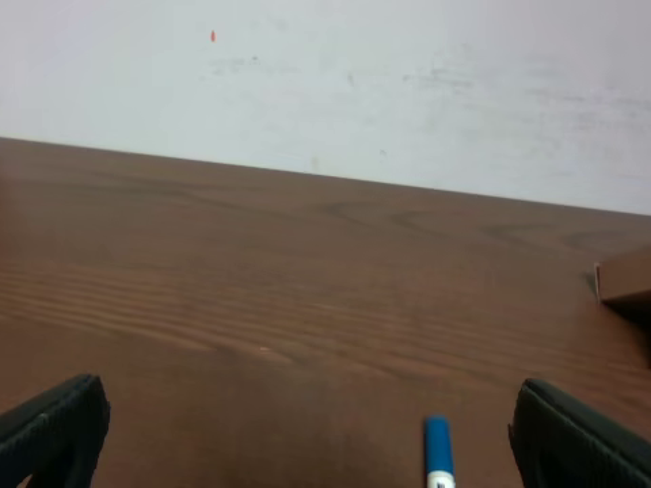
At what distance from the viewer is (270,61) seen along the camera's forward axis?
1.831ft

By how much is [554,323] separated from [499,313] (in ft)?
0.155

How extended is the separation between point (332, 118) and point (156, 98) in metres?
0.245

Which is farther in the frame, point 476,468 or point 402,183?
point 402,183

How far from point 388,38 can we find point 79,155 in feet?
1.494

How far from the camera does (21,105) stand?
617mm

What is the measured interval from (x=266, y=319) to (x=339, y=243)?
0.144 metres

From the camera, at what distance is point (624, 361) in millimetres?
365

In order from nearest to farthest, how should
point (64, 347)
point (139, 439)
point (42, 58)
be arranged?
point (139, 439), point (64, 347), point (42, 58)

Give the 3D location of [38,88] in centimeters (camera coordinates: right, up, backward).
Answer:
(-40.7, 22.0, -60.2)

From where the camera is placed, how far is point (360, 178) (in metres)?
0.625

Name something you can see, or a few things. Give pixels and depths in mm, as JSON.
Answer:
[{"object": "white wall", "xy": [343, 82], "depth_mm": 562}]

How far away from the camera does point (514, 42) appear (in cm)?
52.0

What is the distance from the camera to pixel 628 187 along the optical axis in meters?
0.596

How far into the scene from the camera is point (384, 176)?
2.035 ft

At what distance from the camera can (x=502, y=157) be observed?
591 mm

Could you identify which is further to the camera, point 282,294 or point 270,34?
point 270,34

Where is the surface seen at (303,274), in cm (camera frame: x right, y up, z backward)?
(-2.2, -2.9, -42.5)
